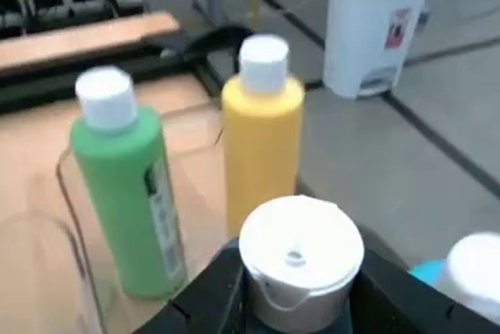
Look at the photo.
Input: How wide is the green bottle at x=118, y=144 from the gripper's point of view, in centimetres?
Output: Just about 4.5 centimetres.
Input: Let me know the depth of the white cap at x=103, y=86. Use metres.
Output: About 0.223 metres.
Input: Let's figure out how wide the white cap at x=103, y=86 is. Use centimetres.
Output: About 2.6 centimetres, judging by the image.
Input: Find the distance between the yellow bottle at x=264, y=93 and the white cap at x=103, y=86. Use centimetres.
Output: That's roughly 8.9 centimetres.
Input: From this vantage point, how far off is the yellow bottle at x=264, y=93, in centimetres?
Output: Approximately 25.5 centimetres.
